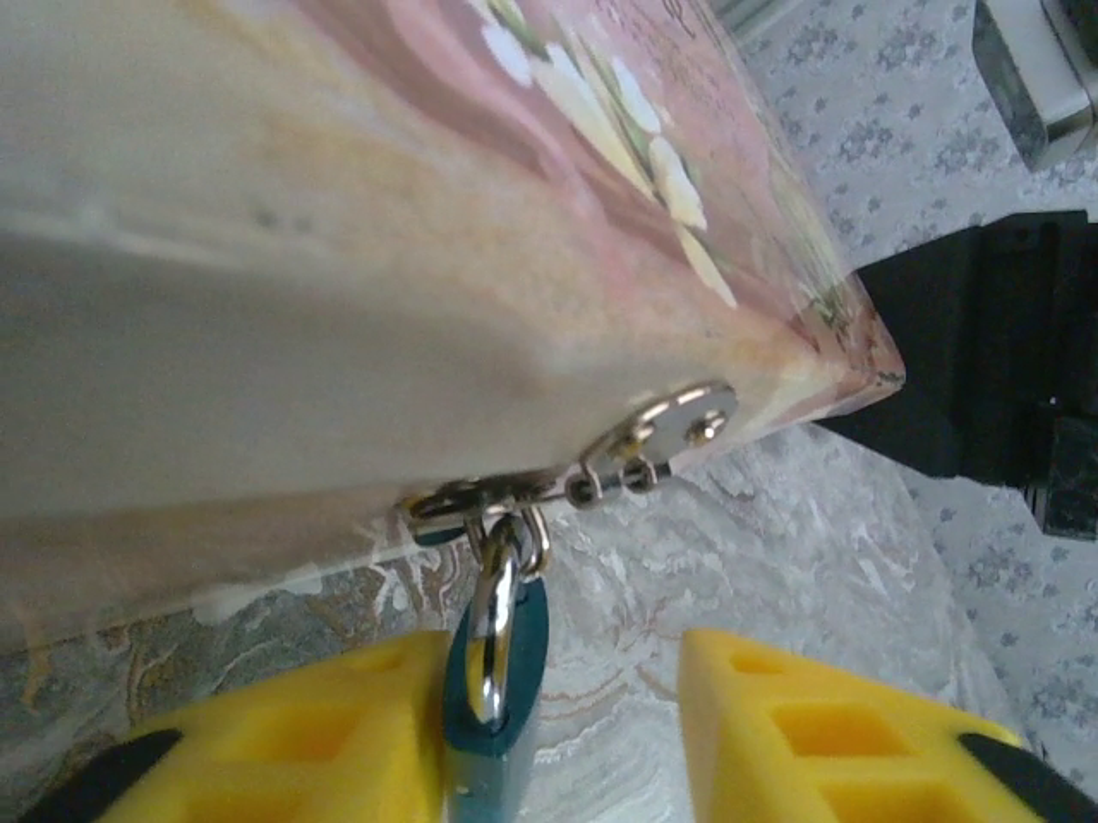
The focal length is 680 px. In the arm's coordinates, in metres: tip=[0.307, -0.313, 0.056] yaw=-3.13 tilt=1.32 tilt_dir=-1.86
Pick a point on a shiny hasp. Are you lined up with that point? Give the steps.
Shiny hasp: at (661, 429)
Spot straight below the gripper: (385, 723)
Gap right in the picture ≈ -0.024 m, after correcting for the viewing angle (in raw pixels, the point is right of the landing spot)
Gap up in the picture ≈ 0.009 m
Picture right, in the arm's axes = (cos(yaw), sin(yaw)) = (cos(-3.13), sin(-3.13)) = (-1.000, -0.012)
Picture up, in the arm's axes = (-sin(yaw), cos(yaw)) = (0.012, -1.000)
Move = gap right × picture right + gap up × picture up = -0.024 × (-1.000, -0.012) + 0.009 × (0.012, -1.000) = (0.024, -0.009) m
Target = tip + move = (0.307, -0.313) + (0.024, -0.009) = (0.331, -0.322) m
Distance to move = √(0.024² + (-0.009)²) = 0.026 m
Lined up (within 0.02 m)? 0.026 ≥ 0.02, so no
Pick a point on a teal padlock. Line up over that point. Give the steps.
Teal padlock: at (498, 678)
Spot straight below the gripper: (385, 723)
Gap right in the picture ≈ -0.018 m, after correcting for the viewing angle (in raw pixels, the point is right of the landing spot)
Gap up in the picture ≈ -0.008 m, after correcting for the viewing angle (in raw pixels, the point is above the landing spot)
Picture right, in the arm's axes = (cos(yaw), sin(yaw)) = (cos(-3.13), sin(-3.13)) = (-1.000, -0.012)
Picture up, in the arm's axes = (-sin(yaw), cos(yaw)) = (0.012, -1.000)
Move = gap right × picture right + gap up × picture up = -0.018 × (-1.000, -0.012) + (-0.008) × (0.012, -1.000) = (0.018, 0.008) m
Target = tip + move = (0.307, -0.313) + (0.018, 0.008) = (0.325, -0.305) m
Distance to move = √(0.018² + 0.008²) = 0.01970 m
Lined up before moving (within 0.02 m)? 0.01970 < 0.02, so yes
